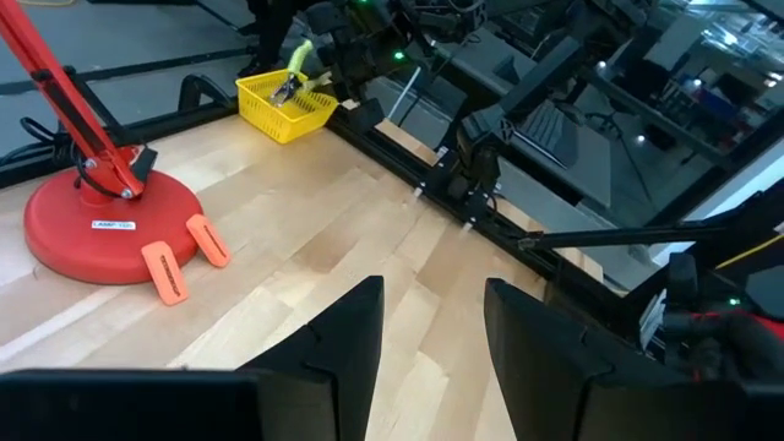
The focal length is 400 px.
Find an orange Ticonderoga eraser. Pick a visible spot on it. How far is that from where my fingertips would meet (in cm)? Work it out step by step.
Where the fingertips would meet: at (432, 294), depth: about 11.0 cm
Orange Ticonderoga eraser: at (156, 251), depth: about 36.2 cm
Ahead = object depth - fingertip depth = 36.2 - 11.0 = 25.2 cm
Right of the fingertips: about -23.1 cm
Down from the fingertips: about 0.6 cm
Straight-line distance = sqrt(ahead^2 + right^2 + down^2) = sqrt(25.2^2 + (-23.1)^2 + 0.6^2) = 34.2 cm
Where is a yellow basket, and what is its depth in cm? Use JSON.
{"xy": [289, 121], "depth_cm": 59.3}
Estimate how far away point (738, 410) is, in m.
0.04
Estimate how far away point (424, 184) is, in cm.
71.4
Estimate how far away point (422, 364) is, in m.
0.46
